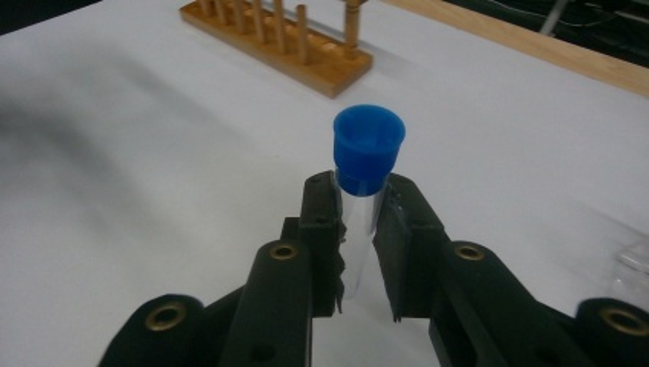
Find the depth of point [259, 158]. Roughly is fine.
276mm
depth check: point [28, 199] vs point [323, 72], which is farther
point [323, 72]
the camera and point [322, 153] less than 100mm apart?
no
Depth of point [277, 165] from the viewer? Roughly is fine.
270mm
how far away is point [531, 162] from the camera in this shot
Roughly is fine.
273mm
